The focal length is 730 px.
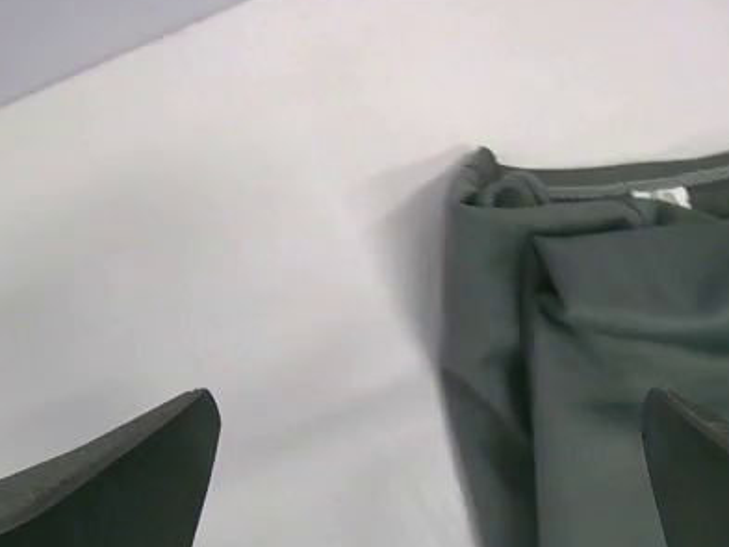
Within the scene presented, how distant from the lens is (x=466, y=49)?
0.814 ft

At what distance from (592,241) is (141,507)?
0.475 ft

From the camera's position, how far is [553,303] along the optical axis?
0.671 ft

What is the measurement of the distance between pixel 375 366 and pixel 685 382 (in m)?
0.095

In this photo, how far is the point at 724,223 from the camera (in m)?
0.217

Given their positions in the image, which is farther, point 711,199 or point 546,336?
point 711,199

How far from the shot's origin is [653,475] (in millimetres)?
137

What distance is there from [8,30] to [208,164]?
0.064m

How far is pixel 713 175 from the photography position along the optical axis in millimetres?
238

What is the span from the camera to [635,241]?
0.210 meters

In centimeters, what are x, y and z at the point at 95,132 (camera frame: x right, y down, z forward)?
(-8.4, -4.3, 23.6)

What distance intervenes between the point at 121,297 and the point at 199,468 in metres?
0.099

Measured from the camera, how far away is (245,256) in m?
0.229

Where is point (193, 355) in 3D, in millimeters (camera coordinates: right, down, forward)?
(-52, 25, 222)

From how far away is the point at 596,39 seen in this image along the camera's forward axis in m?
0.251

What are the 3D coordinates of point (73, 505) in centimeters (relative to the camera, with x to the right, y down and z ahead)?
(-3.7, 3.0, 9.3)

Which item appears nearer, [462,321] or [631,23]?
[462,321]

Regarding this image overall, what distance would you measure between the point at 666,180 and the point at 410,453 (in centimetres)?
12.4

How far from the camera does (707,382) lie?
213 mm

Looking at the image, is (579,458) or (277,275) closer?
(579,458)

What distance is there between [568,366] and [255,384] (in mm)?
94
